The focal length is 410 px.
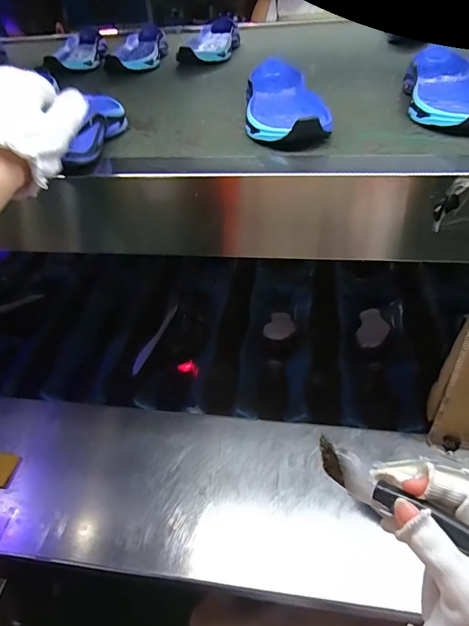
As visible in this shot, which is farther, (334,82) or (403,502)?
(334,82)

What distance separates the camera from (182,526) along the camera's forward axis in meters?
0.566

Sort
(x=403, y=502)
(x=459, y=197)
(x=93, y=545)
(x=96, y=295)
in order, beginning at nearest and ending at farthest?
(x=403, y=502), (x=459, y=197), (x=93, y=545), (x=96, y=295)

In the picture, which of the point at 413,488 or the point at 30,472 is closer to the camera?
the point at 413,488

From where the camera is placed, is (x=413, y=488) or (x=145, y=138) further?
(x=145, y=138)

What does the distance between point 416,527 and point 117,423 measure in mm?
542

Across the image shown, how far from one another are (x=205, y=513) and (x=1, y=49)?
3.354 ft

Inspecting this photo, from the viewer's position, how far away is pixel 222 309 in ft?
3.100

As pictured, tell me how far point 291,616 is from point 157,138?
2.301ft

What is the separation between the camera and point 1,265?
106.9cm

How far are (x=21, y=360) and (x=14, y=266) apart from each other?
305 mm

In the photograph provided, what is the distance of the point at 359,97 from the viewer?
0.551 meters

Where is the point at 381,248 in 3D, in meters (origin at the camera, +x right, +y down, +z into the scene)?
(0.243, -0.107, 0.680)

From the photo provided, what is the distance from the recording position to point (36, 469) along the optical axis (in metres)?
0.647

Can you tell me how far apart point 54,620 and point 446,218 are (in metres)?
0.949

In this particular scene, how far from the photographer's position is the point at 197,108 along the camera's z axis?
0.549 m

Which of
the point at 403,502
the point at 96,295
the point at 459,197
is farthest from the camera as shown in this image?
the point at 96,295

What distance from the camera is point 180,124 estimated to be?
0.511m

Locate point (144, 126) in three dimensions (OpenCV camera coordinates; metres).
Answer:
(-0.114, -0.236, 0.522)

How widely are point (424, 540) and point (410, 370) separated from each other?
1.884ft

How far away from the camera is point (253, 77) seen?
0.530m

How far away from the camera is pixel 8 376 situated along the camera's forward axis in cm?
89.5

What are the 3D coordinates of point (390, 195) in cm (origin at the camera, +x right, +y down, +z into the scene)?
(22.9, -17.2, 60.3)
